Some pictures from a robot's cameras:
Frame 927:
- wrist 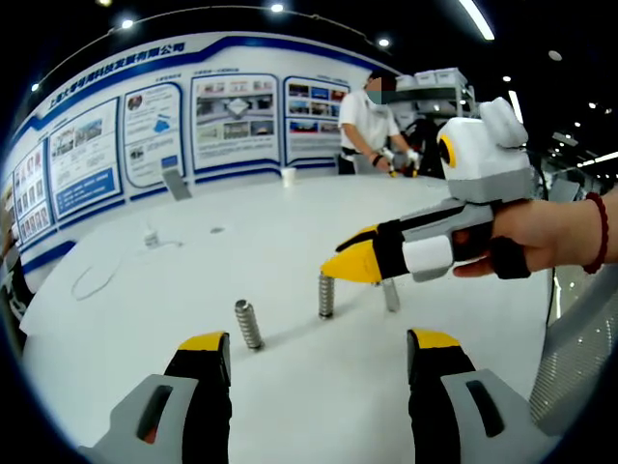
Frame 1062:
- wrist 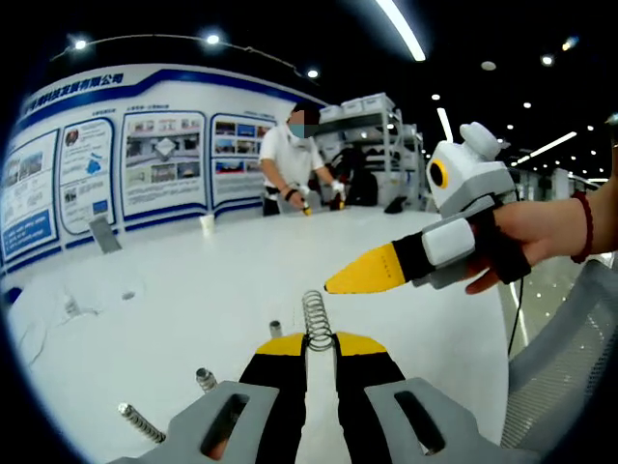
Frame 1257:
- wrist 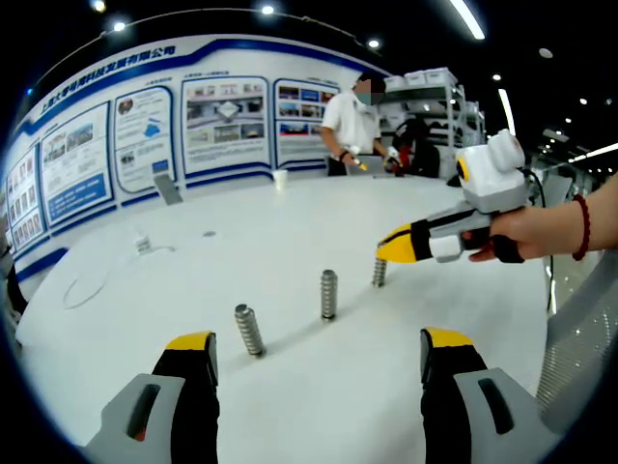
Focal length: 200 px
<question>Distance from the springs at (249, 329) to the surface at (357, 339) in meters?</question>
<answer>0.100m</answer>
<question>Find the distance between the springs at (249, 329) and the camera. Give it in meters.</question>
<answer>0.142m</answer>
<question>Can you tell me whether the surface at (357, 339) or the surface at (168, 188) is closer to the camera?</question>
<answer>the surface at (357, 339)</answer>
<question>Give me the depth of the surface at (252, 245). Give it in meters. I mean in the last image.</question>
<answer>0.379m</answer>
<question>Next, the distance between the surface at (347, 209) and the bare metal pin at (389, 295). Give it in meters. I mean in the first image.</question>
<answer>0.385m</answer>
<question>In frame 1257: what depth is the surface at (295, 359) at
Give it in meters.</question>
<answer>0.157m</answer>
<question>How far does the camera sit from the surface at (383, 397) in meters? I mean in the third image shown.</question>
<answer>0.114m</answer>
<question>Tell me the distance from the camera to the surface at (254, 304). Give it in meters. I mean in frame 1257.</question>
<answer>0.226m</answer>
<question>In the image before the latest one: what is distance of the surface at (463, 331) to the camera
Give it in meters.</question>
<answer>0.208m</answer>
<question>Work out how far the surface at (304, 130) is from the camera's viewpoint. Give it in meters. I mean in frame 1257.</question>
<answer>2.253m</answer>
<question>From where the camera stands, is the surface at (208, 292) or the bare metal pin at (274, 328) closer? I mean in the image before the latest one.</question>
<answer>the bare metal pin at (274, 328)</answer>
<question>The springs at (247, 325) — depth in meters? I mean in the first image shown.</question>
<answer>0.155m</answer>
